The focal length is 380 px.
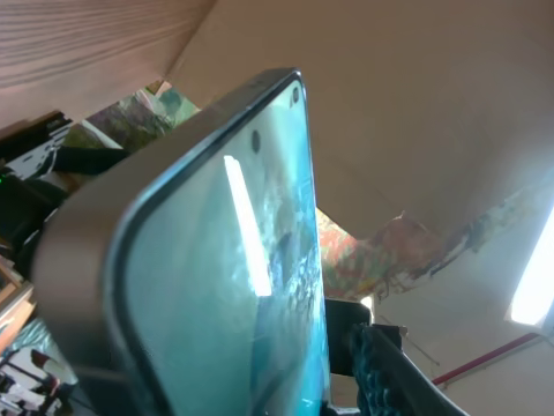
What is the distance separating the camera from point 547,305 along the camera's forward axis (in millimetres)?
1564

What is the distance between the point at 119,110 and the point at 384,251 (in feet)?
6.636

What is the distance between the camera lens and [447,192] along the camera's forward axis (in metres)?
0.894

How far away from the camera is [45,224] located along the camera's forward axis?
0.446 m

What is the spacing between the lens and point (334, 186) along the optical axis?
941mm

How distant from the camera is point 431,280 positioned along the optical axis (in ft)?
9.310

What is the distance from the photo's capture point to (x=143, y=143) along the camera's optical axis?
2301 millimetres

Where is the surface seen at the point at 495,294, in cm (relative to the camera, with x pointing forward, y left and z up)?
(242.2, -148.4, -58.3)

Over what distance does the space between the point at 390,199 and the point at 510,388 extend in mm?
1938

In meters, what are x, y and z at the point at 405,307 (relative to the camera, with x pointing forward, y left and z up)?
(2.940, -1.040, -0.804)

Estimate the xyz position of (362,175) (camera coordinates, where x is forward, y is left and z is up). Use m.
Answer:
(0.909, -0.213, 0.081)

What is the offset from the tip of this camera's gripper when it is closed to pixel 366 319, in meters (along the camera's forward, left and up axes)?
(0.130, -0.049, -0.034)

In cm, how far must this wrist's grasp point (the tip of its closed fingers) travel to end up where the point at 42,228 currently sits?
44.4

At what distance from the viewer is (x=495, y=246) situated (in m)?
2.592

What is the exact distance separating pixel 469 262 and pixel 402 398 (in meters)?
3.039

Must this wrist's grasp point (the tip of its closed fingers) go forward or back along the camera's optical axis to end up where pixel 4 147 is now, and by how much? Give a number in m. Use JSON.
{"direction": "forward", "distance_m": 0.356}

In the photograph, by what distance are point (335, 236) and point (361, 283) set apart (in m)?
0.494

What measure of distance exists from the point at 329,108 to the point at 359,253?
84.04 inches

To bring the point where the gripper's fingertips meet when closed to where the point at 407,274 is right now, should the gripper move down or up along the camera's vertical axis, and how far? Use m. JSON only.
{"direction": "down", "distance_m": 0.482}

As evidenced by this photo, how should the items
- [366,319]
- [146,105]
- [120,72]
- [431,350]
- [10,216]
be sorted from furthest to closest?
[431,350] > [146,105] > [120,72] > [10,216] > [366,319]

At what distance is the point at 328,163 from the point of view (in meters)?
0.906

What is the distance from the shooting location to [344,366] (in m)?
0.211

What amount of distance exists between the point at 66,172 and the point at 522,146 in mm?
1767

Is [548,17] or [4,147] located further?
[548,17]

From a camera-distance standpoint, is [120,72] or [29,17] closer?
[29,17]

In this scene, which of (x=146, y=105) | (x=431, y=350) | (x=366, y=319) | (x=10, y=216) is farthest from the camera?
(x=431, y=350)
